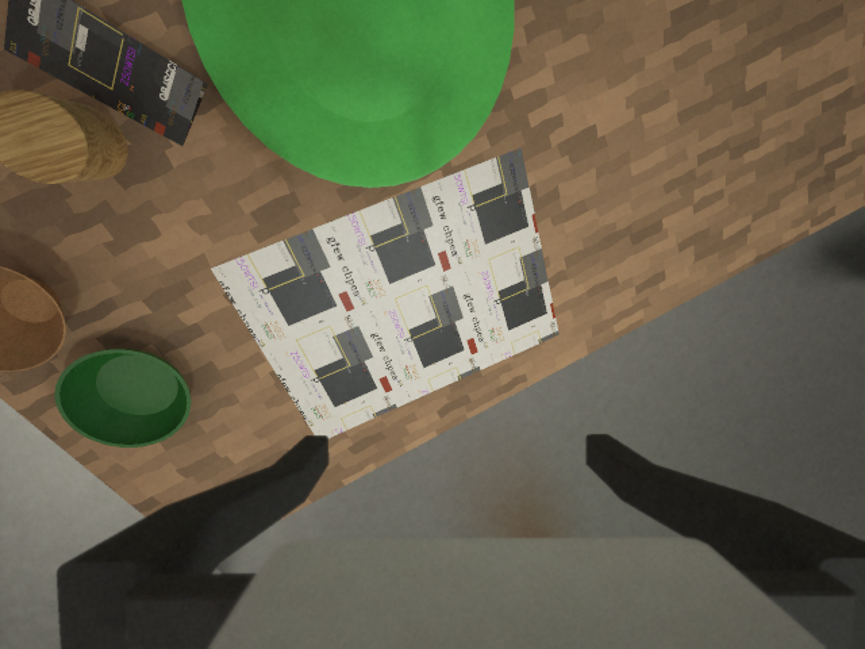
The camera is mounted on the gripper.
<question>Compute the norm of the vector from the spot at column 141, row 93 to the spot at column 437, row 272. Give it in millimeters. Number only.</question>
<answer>262</answer>
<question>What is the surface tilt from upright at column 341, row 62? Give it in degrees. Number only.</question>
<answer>90</answer>
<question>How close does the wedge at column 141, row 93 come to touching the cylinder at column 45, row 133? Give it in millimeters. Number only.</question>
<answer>6</answer>
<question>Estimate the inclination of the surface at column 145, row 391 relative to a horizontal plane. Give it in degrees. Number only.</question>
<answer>0</answer>
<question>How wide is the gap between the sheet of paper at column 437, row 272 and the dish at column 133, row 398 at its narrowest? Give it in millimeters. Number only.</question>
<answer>65</answer>
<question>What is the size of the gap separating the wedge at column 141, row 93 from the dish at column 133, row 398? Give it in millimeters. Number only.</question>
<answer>166</answer>
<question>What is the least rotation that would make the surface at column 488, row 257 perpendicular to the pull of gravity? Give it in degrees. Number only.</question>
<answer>0</answer>
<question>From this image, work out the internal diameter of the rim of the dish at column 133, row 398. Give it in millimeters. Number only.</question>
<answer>90</answer>
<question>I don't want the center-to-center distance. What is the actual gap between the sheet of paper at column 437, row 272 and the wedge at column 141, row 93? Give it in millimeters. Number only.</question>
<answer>90</answer>
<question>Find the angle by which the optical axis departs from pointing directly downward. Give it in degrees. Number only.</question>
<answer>27</answer>
